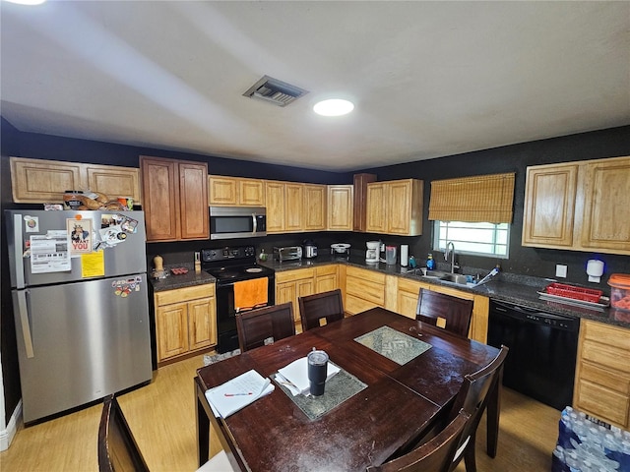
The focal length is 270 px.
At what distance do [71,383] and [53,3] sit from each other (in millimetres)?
2540

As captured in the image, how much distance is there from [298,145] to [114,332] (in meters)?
2.43

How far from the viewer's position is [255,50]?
121cm

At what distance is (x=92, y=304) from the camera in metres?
2.17

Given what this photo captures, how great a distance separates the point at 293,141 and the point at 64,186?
207 cm

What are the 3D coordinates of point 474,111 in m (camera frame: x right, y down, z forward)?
(1.14, -0.89, 1.92)

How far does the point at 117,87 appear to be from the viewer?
5.10 feet

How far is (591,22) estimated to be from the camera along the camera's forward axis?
1041 millimetres

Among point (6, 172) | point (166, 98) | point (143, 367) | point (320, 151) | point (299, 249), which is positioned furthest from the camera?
point (299, 249)

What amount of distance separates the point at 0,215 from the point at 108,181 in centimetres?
77

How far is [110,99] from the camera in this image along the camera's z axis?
172 cm

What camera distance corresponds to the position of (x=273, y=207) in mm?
3727

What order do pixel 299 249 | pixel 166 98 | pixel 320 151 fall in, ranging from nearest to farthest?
pixel 166 98
pixel 320 151
pixel 299 249

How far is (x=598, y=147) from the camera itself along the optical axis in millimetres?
2330

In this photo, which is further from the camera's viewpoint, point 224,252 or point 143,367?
point 224,252

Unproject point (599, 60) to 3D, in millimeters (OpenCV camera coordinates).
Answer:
(1366, -842, 1288)

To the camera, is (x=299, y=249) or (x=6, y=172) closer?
(x=6, y=172)

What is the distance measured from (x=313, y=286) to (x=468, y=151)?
2.61 meters

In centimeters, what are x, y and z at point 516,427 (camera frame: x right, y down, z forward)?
(152, 145, 204)

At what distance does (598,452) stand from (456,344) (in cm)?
84

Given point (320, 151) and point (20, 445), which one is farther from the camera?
point (320, 151)

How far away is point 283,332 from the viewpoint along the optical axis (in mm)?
1963

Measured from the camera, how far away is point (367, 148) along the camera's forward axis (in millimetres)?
3041
